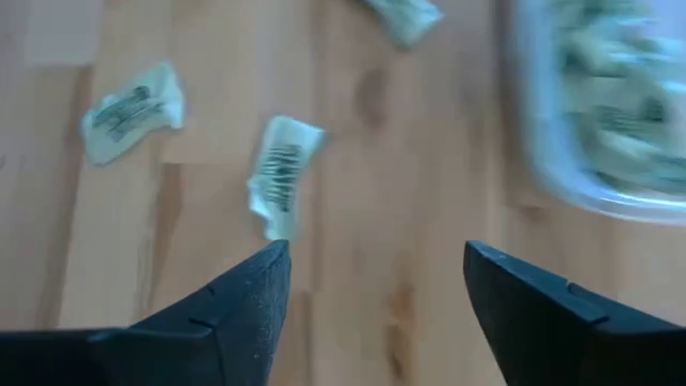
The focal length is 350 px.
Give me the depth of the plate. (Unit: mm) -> I can't tell, because I don't see any plate.
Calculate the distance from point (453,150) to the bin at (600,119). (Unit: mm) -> 67 millimetres
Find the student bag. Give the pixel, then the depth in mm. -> No student bag in view, so I can't say.
